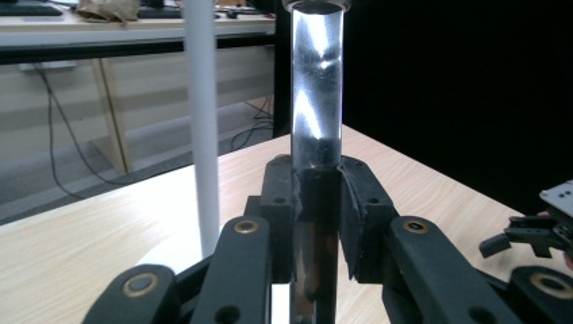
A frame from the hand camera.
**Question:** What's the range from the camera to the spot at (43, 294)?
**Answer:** 0.32 meters

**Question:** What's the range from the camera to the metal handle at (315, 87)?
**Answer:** 0.09 meters

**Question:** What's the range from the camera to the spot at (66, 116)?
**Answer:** 1.24 meters

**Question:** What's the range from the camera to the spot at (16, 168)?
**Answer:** 1.22 meters

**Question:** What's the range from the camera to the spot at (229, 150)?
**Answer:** 1.99 meters

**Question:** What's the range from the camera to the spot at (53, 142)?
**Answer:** 1.24 meters

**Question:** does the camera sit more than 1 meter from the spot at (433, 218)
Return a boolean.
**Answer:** false

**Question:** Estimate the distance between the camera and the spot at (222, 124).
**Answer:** 2.16 meters

